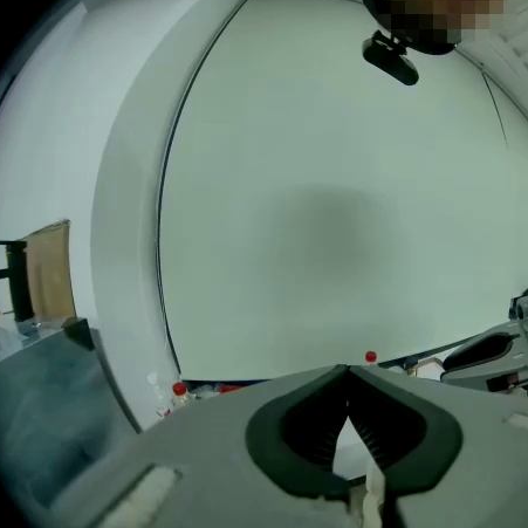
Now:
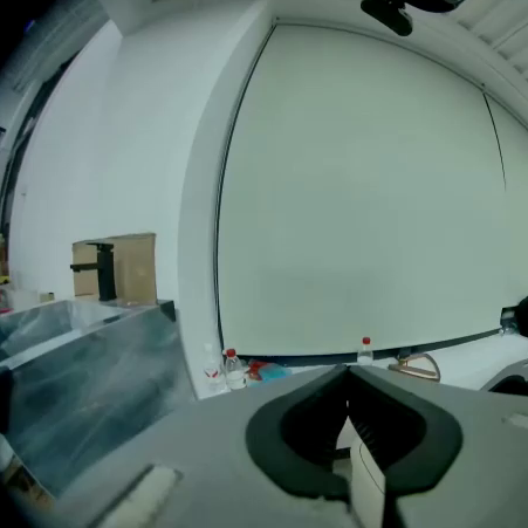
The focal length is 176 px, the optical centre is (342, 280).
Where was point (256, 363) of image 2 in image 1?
[226, 387]
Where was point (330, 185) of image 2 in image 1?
[319, 142]
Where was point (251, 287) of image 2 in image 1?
[205, 289]
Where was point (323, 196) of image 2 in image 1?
[308, 156]
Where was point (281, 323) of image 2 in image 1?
[252, 339]
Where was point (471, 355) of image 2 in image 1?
hidden
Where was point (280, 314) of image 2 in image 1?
[249, 326]
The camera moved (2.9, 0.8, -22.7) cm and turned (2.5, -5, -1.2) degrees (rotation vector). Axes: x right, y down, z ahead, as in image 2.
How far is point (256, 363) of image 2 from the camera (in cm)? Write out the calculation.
Match in image 1: (226, 387)
Lens distortion: too large to triangulate
Estimated depth ≈ 76.6 cm
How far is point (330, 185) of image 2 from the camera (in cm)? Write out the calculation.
Match in image 1: (319, 142)
Lens distortion: too large to triangulate
Estimated depth ≈ 70.3 cm
